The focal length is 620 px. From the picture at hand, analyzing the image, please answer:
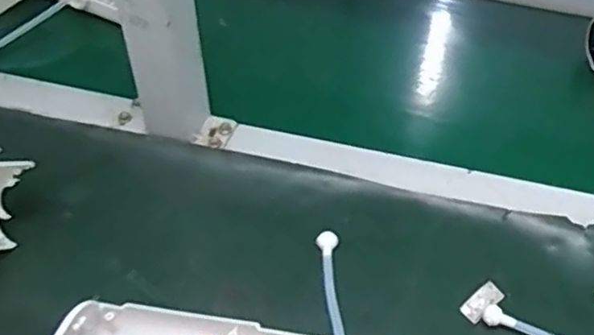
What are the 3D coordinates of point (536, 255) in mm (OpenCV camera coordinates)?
(185, 69, 470)

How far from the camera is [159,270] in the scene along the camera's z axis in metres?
0.473

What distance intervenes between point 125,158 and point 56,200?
0.194ft

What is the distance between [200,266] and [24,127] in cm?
20.8

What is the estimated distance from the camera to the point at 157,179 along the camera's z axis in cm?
52.1

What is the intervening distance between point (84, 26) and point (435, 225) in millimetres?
428

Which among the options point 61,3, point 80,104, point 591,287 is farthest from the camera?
point 61,3

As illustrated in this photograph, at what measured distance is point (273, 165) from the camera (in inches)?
20.47

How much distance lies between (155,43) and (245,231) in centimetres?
15.6

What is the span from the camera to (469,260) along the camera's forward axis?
466mm

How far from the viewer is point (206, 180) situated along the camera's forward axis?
51.7 cm

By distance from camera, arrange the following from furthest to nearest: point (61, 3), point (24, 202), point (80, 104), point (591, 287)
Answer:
point (61, 3), point (80, 104), point (24, 202), point (591, 287)

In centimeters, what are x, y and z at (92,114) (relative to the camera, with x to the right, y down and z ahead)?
(-18.2, -4.9, 59.3)

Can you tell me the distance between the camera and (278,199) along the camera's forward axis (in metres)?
0.497

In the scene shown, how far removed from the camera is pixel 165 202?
0.509 m

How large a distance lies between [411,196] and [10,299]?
0.971ft

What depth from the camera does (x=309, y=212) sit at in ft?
1.592

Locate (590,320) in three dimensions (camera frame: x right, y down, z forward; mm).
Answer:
(210, 110, 434)

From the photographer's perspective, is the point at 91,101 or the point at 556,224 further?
the point at 91,101

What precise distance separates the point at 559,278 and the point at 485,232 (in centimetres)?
6.5

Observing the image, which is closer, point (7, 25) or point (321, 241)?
point (321, 241)

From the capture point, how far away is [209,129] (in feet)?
1.837

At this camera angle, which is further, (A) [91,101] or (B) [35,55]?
(B) [35,55]
